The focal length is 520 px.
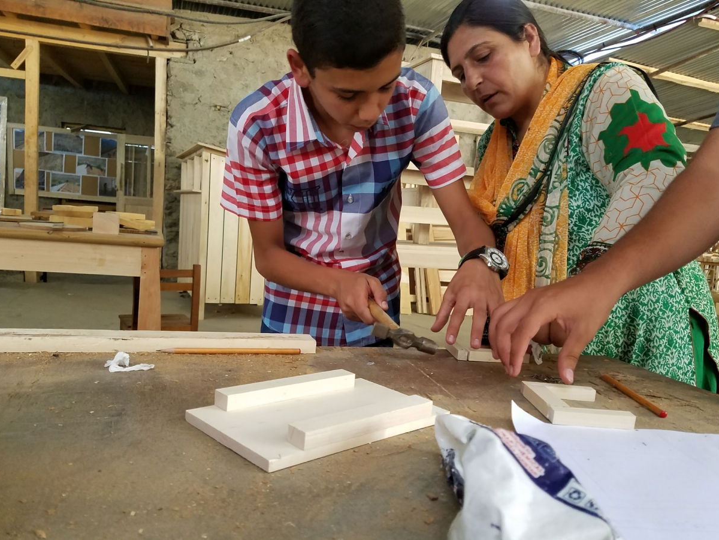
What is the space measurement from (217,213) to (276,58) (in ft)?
8.53

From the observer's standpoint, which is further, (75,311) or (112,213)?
(75,311)

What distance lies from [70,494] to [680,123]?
441 inches

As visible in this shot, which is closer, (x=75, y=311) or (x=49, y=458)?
(x=49, y=458)

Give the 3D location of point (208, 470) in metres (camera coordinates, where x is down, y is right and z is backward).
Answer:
(0.25, -0.19, -0.64)

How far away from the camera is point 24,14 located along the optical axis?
183 inches

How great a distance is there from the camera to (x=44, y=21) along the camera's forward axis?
490cm

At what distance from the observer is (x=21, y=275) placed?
670cm

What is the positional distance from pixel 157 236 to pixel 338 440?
2.19 meters

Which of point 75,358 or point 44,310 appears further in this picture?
point 44,310

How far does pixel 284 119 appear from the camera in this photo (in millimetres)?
1380

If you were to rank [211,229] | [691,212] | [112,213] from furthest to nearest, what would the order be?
1. [211,229]
2. [112,213]
3. [691,212]

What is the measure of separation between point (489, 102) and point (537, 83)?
0.49 feet

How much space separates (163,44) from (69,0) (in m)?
0.85

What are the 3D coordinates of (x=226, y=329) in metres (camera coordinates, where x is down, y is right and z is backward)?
(0.51, -1.15, -4.49)

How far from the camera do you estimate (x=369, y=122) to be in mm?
1181

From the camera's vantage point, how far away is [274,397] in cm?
83

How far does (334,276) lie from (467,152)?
6.14 m

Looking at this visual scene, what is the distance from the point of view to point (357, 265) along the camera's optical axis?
156cm

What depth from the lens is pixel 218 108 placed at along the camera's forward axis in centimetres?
617

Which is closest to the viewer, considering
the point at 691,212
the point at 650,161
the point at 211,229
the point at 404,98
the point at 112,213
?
the point at 691,212

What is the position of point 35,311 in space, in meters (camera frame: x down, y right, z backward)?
(0.38, -3.00, -4.81)

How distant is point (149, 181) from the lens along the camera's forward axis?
7953mm
